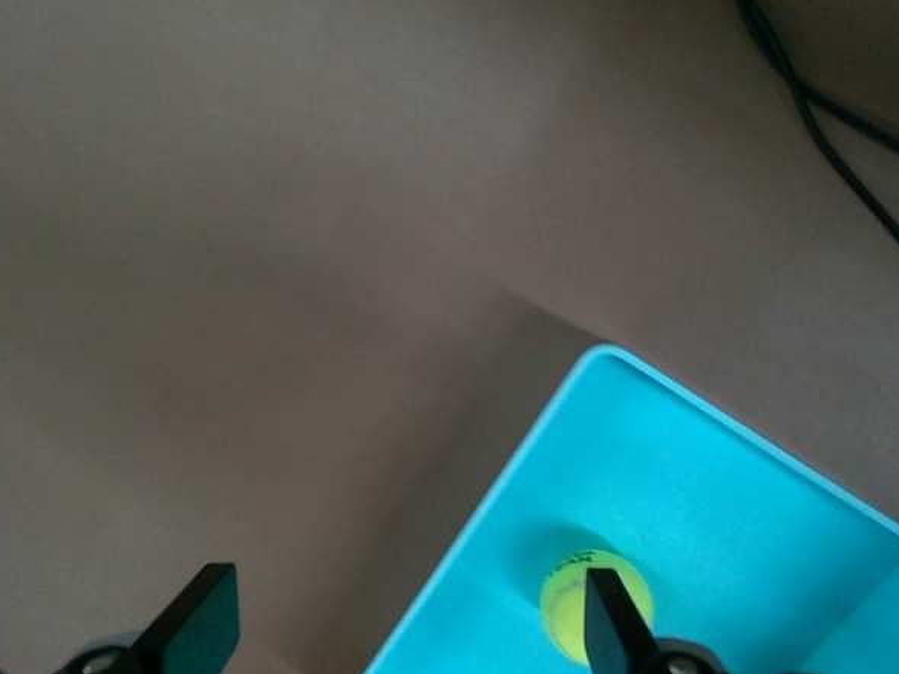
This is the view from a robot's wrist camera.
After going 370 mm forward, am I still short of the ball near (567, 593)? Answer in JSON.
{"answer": false}
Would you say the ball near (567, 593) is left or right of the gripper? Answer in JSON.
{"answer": "right"}
